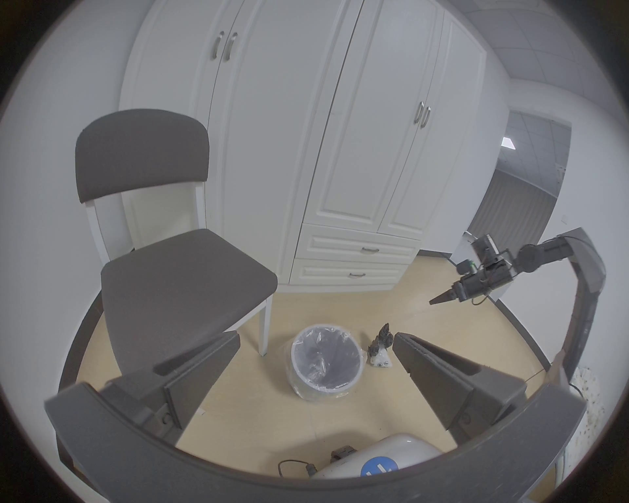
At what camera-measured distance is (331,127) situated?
20.70 inches

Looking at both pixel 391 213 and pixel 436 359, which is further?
pixel 391 213

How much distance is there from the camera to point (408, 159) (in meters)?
0.655

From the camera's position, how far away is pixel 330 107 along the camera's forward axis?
1.576 ft

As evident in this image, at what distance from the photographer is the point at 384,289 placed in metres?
1.184

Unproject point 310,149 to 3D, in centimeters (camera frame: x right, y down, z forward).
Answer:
(-1.6, -37.1, 55.9)

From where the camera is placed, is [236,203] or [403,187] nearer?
[236,203]

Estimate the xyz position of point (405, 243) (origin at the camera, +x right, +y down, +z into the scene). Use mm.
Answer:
(547, -55, 944)

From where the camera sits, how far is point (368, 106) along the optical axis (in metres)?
0.496

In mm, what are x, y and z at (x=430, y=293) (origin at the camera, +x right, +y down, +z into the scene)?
(1025, 369, 1304)

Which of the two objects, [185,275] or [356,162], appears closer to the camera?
[185,275]

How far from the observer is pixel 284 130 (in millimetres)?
501

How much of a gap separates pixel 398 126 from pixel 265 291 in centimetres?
78.4

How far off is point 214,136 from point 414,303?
1.508 meters

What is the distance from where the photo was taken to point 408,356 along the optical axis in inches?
2.81

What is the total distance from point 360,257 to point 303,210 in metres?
0.422

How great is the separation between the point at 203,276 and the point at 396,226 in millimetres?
890

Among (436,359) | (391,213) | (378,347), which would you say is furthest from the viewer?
(391,213)

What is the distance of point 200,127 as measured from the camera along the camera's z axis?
1.222ft

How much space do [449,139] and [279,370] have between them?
1331 mm

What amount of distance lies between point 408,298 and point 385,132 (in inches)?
44.47

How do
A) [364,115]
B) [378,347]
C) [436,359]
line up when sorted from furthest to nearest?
[378,347]
[364,115]
[436,359]

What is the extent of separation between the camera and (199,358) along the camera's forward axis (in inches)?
2.23
